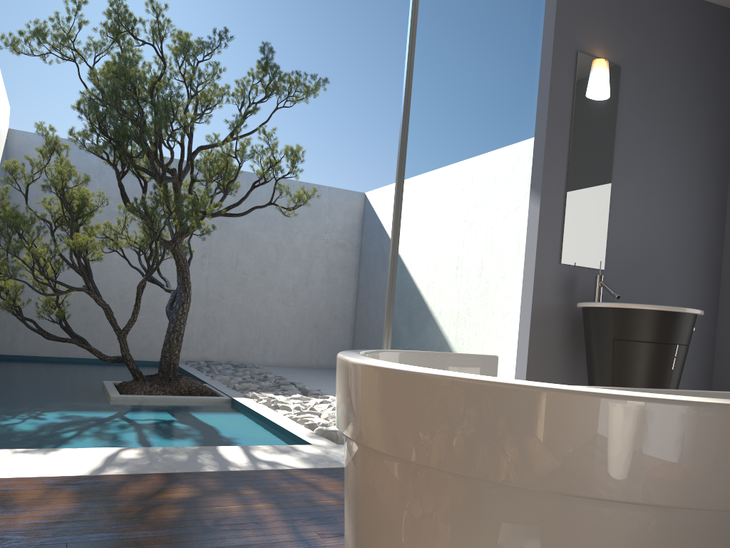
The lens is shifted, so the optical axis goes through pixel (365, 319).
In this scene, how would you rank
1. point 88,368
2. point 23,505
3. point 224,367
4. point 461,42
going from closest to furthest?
point 23,505
point 461,42
point 88,368
point 224,367

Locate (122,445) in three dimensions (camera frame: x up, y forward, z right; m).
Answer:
(-0.72, 3.62, -1.39)

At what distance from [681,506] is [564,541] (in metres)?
0.15

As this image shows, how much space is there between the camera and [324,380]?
25.5 feet

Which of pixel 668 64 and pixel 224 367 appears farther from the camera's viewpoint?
pixel 224 367

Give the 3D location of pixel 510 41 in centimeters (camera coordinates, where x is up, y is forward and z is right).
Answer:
(163, 370, 86)

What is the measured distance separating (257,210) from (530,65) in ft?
19.3

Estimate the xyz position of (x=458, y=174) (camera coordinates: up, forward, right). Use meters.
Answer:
(0.82, 3.57, 0.53)

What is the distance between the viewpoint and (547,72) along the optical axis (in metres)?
3.71

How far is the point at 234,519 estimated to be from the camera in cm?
235

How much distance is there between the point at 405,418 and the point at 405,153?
106 inches

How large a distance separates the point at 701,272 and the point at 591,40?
1.74 metres

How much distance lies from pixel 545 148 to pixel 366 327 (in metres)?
5.90

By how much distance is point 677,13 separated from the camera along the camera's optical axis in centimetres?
414

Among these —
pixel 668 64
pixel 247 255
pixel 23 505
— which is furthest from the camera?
pixel 247 255

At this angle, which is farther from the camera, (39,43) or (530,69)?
(39,43)

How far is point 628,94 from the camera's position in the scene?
3.97 m

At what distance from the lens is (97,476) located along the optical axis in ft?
9.07

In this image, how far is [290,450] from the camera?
143 inches

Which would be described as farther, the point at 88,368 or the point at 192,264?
the point at 192,264

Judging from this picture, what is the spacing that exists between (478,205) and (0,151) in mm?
5889

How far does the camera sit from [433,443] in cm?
88

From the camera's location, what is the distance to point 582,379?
3.88 m
